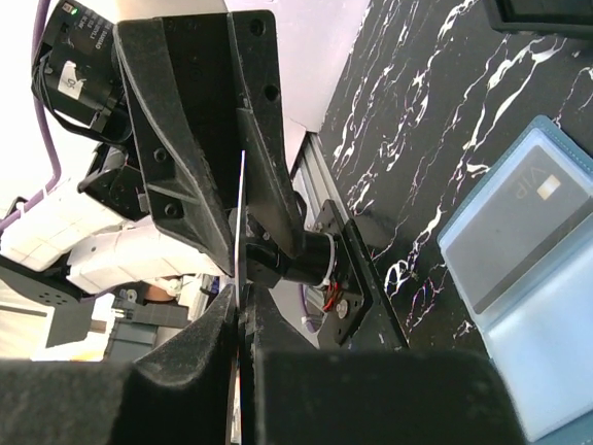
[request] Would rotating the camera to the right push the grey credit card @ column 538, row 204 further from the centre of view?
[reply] no
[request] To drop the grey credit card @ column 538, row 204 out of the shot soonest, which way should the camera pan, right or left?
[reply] left
